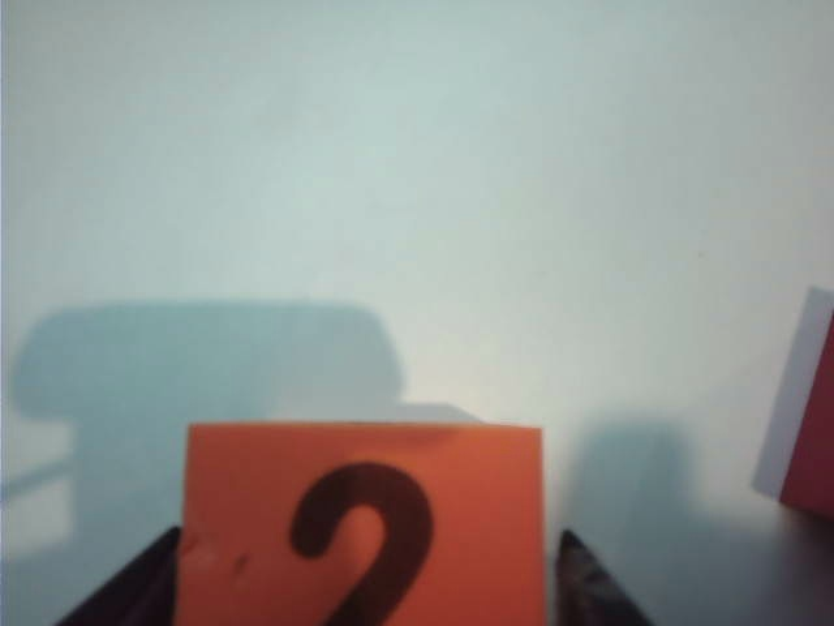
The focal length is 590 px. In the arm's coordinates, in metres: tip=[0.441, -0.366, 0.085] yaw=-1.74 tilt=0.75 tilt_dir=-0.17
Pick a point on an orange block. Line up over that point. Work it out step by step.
Orange block: at (322, 524)
Spot straight below the gripper: (370, 551)
Error right in the image ≈ -0.005 m
Error up in the image ≈ 0.005 m
Image right, in the arm's axes = (cos(yaw), sin(yaw)) = (cos(-1.74), sin(-1.74)) = (-0.168, -0.986)
Image up, in the arm's axes = (-sin(yaw), cos(yaw)) = (0.986, -0.168)
Move = error right * image right + error up * image up = -0.005 * (-0.168, -0.986) + 0.005 * (0.986, -0.168) = (0.006, 0.004) m
New position = tip + move = (0.441, -0.366) + (0.006, 0.004) = (0.447, -0.362) m
Length of the move = sqrt(0.006^2 + 0.004^2) = 0.007 m
Lined up before moving (within 0.02 m)? 0.007 < 0.02, so yes
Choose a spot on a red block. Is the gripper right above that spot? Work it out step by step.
Red block: at (809, 481)
Spot straight below the gripper: (370, 551)
Error right in the image ≈ 0.093 m
Error up in the image ≈ 0.013 m
Image right, in the arm's axes = (cos(yaw), sin(yaw)) = (cos(-1.74), sin(-1.74)) = (-0.168, -0.986)
Image up, in the arm's axes = (-sin(yaw), cos(yaw)) = (0.986, -0.168)
Move = error right * image right + error up * image up = 0.093 * (-0.168, -0.986) + 0.013 * (0.986, -0.168) = (-0.003, -0.094) m
New position = tip + move = (0.441, -0.366) + (-0.003, -0.094) = (0.438, -0.460) m
Length of the move = sqrt((-0.003)^2 + (-0.094)^2) = 0.094 m
Lined up (within 0.02 m)? 0.094 >= 0.02, so no
